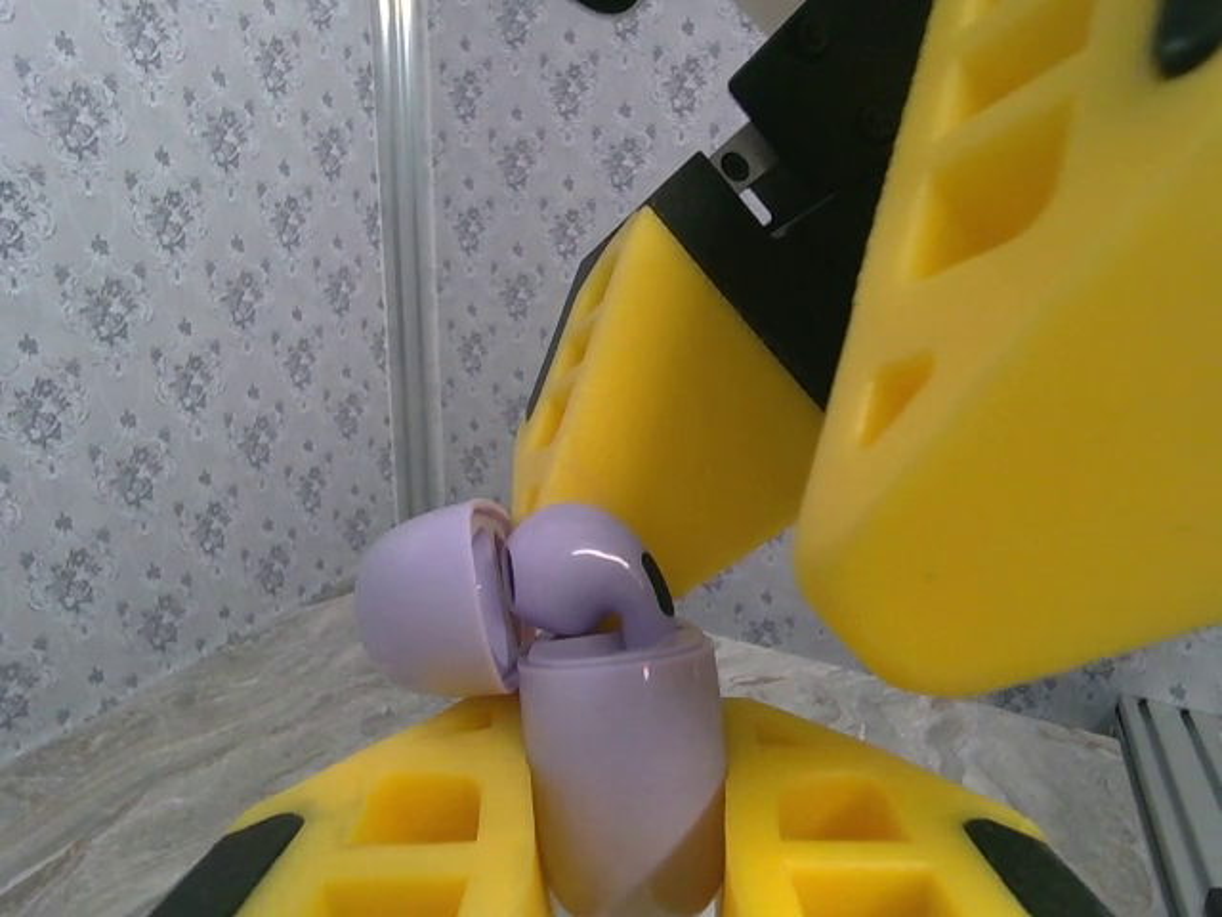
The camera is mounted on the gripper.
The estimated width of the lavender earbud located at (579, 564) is 1.7 centimetres.
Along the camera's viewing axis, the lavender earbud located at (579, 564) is 7.3 centimetres out.
